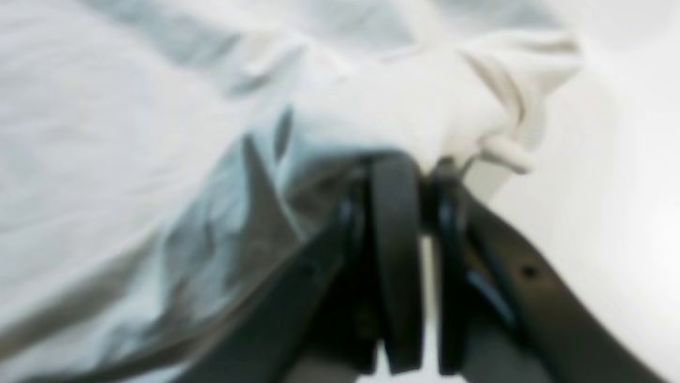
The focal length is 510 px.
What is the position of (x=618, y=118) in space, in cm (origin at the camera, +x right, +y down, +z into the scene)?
(12.9, -3.4, 22.4)

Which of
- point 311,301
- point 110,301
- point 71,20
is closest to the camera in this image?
point 311,301

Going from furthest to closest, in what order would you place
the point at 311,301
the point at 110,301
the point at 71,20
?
the point at 71,20 → the point at 110,301 → the point at 311,301

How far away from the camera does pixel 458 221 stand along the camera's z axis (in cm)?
9.3

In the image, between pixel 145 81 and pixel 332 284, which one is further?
pixel 145 81

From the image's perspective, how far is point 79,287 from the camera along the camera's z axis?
0.194 m

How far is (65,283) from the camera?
0.642ft

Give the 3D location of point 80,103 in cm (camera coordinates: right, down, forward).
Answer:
(-11.0, -3.7, 24.7)

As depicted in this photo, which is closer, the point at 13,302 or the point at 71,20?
the point at 13,302

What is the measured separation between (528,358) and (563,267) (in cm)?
15.1

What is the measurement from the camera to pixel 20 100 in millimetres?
249

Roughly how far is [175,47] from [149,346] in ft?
0.421

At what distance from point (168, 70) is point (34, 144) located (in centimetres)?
6.3

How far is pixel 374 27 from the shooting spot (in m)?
0.202

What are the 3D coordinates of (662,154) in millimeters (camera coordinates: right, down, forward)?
(146, -17, 214)

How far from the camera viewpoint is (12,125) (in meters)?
0.244

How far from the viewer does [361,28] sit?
205 mm

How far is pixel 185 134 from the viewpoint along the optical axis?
0.219 metres

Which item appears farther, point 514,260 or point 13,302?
point 13,302

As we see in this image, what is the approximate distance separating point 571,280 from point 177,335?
0.492 feet

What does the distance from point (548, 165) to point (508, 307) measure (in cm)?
16.2

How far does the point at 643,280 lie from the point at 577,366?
16.7 cm

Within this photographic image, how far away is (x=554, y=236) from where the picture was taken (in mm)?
204
